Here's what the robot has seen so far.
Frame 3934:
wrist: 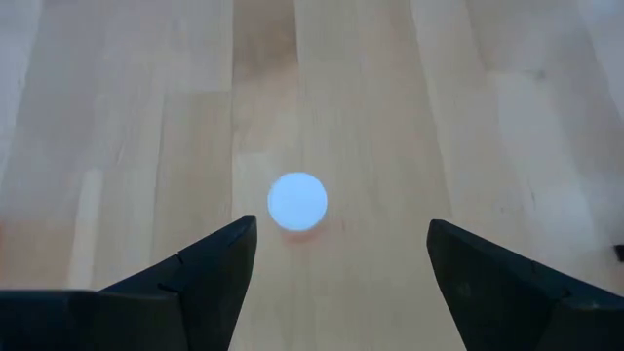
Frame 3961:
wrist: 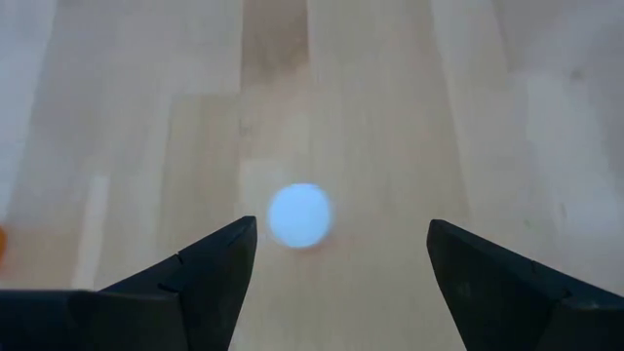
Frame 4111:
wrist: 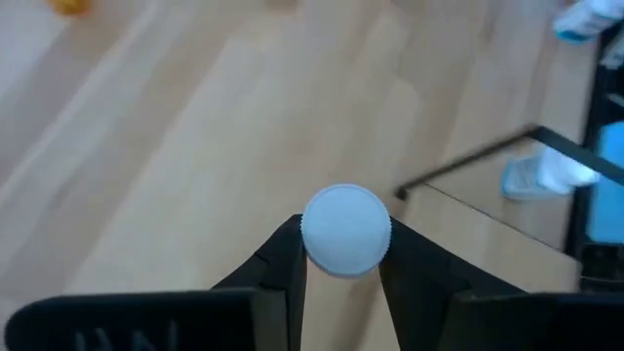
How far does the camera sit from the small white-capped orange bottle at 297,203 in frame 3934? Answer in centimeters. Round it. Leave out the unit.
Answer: 14
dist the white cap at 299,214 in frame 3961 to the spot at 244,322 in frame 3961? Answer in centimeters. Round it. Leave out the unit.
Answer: 9
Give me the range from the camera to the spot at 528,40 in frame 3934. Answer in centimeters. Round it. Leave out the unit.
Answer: 25
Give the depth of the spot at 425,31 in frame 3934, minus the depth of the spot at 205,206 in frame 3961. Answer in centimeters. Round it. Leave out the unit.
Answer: 5
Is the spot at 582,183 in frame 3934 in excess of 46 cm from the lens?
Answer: No
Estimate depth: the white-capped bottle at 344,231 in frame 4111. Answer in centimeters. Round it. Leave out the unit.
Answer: 9
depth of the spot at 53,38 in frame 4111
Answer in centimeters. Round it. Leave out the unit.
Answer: 31
